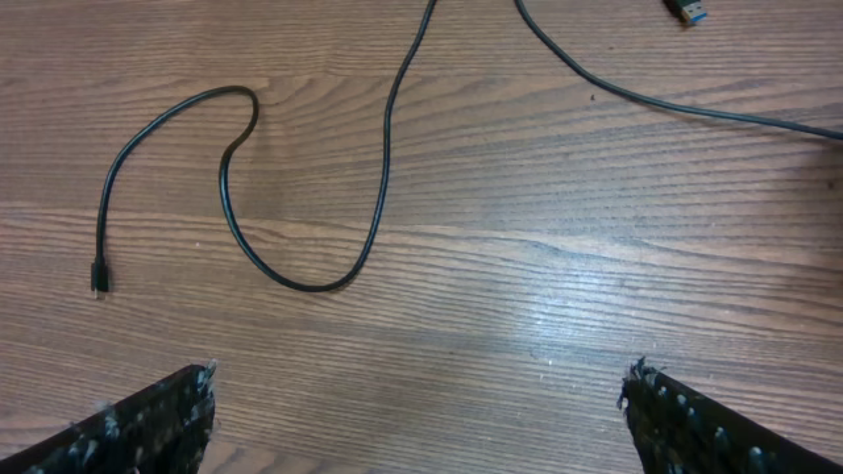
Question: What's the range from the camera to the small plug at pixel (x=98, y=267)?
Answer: Measured from the camera, the small plug at pixel (x=98, y=267) is 32.5 cm away.

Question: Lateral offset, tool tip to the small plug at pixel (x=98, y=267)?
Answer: Relative to the jaws, the side-to-side position of the small plug at pixel (x=98, y=267) is 25.0 cm to the left.

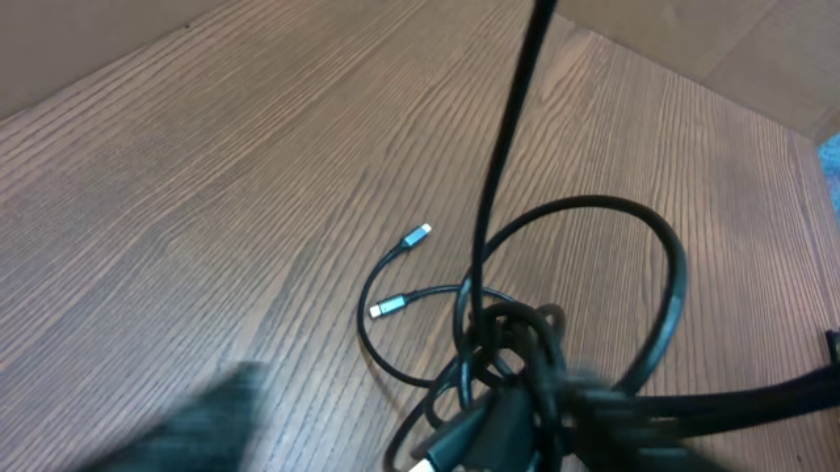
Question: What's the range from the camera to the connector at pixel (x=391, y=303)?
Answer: Measured from the camera, the connector at pixel (x=391, y=303) is 32.5 cm away.

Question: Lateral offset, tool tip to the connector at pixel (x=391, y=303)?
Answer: Relative to the jaws, the side-to-side position of the connector at pixel (x=391, y=303) is 2.2 cm to the left.

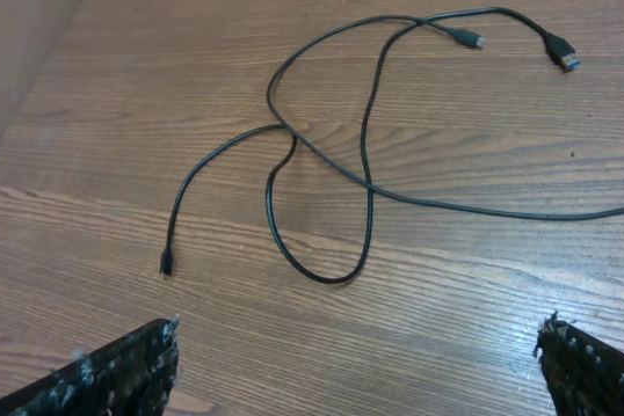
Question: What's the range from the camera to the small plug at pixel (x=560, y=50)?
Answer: Measured from the camera, the small plug at pixel (x=560, y=50) is 35.7 cm away.

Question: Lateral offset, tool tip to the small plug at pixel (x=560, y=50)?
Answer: Relative to the jaws, the side-to-side position of the small plug at pixel (x=560, y=50) is 19.0 cm to the right.

